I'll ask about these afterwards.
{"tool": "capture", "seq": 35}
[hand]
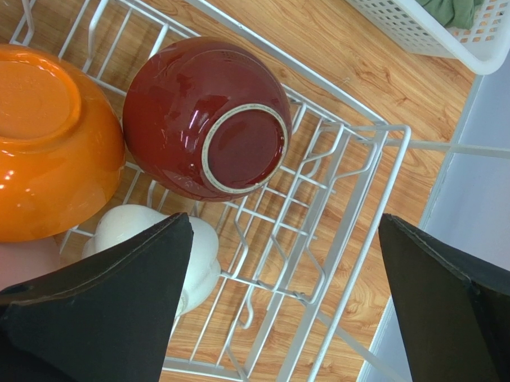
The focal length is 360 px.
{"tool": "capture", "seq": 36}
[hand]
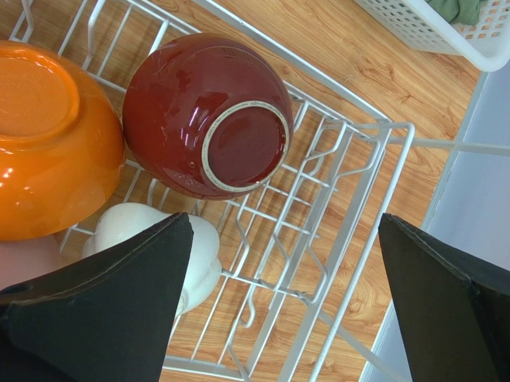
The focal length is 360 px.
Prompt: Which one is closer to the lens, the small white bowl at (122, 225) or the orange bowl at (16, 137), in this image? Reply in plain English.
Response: Going with the orange bowl.

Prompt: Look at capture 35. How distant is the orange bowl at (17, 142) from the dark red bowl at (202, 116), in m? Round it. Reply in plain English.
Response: About 0.09 m, straight-line.

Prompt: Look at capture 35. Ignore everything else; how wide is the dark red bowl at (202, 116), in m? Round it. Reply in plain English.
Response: That'd be about 0.11 m.

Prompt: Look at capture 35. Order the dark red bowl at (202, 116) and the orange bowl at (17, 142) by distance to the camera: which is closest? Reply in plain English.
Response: The orange bowl, it seems.

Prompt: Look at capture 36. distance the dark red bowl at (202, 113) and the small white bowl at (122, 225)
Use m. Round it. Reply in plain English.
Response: Somewhere around 0.09 m.

